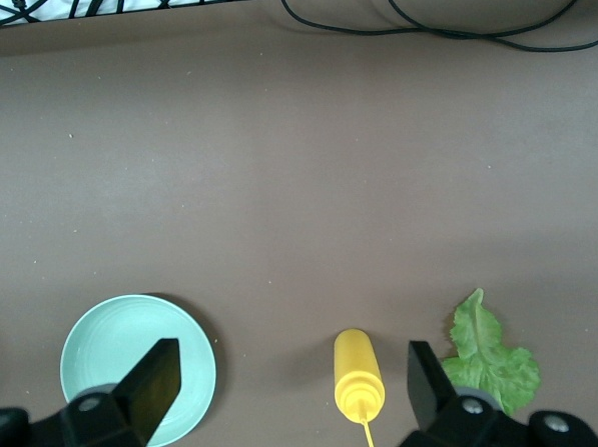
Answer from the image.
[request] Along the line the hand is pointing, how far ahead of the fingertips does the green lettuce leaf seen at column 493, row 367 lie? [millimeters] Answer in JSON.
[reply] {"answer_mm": 300}
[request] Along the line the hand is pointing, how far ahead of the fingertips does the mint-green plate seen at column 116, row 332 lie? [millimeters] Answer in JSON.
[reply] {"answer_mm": 329}
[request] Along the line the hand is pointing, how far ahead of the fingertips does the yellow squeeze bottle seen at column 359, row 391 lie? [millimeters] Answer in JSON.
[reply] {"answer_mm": 175}
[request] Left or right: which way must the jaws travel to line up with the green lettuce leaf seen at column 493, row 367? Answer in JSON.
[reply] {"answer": "right"}
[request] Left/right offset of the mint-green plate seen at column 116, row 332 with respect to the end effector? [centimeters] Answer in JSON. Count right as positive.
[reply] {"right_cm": -25.7}
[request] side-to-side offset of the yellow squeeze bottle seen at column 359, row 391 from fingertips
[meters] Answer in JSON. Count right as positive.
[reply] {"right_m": 0.045}
